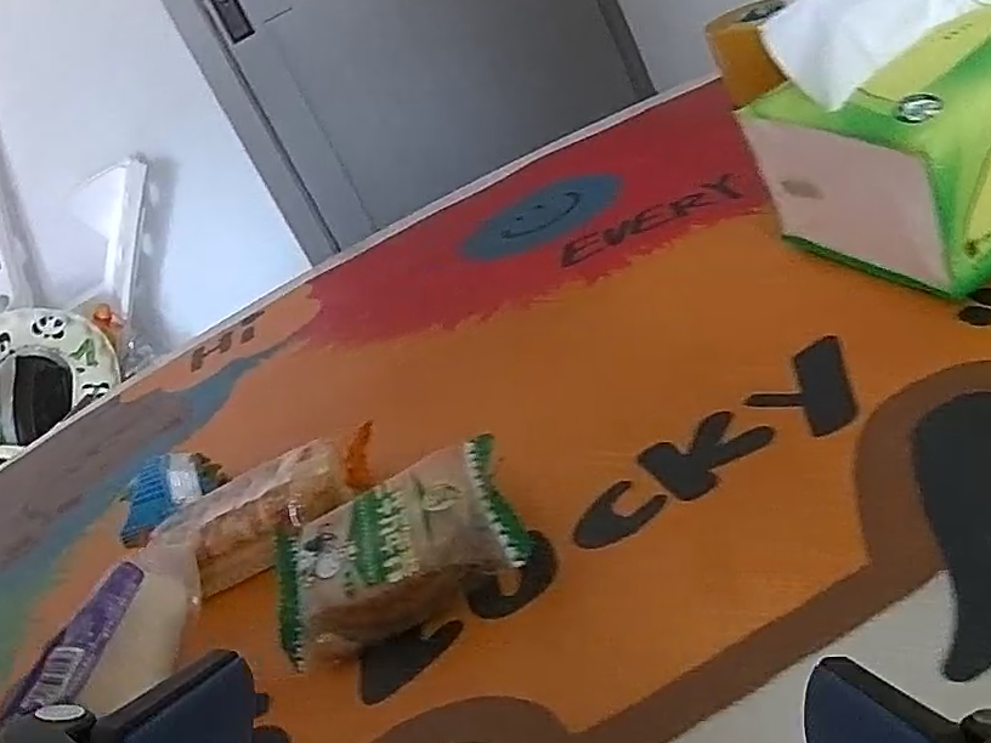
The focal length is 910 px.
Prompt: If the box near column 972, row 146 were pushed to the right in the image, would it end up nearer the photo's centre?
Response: no

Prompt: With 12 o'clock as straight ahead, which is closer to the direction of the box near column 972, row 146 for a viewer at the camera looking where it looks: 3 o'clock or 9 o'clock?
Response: 3 o'clock

